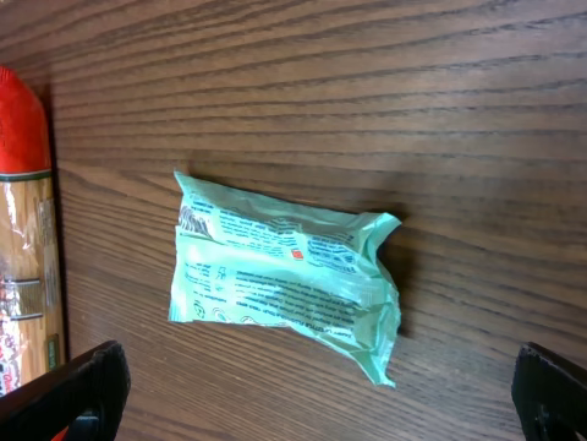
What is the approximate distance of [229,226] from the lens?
185mm

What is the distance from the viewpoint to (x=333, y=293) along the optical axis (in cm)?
17.0

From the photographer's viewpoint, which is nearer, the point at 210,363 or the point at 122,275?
the point at 210,363

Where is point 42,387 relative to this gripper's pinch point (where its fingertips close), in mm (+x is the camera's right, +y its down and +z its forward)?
(-50, -5, -23)

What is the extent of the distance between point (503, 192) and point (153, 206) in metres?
0.193

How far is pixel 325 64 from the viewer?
17.4 centimetres

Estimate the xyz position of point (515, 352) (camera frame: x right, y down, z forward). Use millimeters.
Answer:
(95, 56, 162)

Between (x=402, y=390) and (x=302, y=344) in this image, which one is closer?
(x=402, y=390)

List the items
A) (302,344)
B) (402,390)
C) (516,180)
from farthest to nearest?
1. (302,344)
2. (402,390)
3. (516,180)

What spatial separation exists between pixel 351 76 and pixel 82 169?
19.5cm

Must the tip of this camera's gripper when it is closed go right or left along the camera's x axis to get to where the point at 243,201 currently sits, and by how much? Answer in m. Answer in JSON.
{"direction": "left", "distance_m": 0.030}

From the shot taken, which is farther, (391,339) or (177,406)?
(177,406)

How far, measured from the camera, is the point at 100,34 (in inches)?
9.27

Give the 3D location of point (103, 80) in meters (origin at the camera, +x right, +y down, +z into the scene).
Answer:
(-0.113, -0.084, 0.243)

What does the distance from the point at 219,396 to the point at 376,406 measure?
10.7cm

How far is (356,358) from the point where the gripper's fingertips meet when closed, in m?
0.077

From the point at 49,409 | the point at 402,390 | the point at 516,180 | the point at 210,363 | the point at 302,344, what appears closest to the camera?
the point at 49,409

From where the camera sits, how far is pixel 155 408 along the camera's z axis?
29.3cm

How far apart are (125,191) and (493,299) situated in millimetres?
218

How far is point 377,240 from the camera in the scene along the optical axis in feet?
0.511

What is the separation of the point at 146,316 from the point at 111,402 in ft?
0.637

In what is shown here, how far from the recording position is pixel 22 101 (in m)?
0.251

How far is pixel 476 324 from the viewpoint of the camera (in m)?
0.167

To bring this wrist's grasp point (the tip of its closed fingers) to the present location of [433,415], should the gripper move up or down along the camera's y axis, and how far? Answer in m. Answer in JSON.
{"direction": "down", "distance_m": 0.060}

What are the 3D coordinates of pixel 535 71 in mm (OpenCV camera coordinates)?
(88, -54, 137)

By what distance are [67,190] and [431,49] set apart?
252 millimetres

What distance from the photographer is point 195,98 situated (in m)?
0.213
